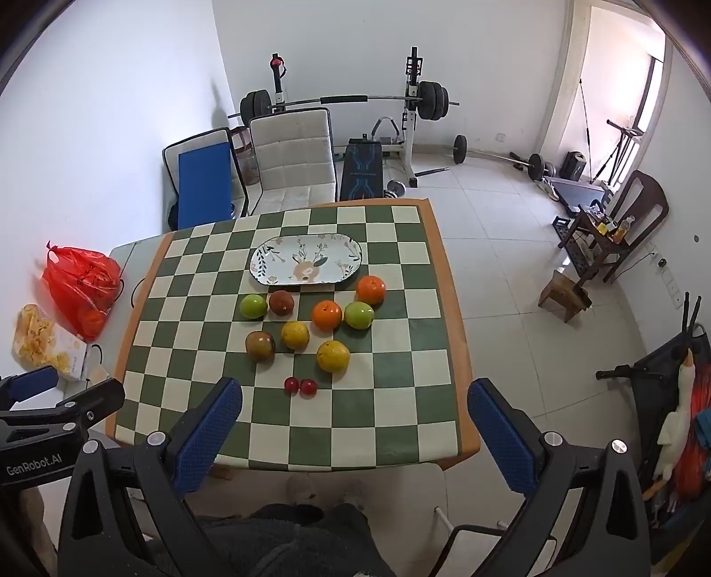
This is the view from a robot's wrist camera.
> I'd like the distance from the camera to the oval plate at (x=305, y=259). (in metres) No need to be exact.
That's 0.67 metres.
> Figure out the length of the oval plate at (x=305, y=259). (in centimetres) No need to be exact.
Roughly 28 centimetres at its longest.
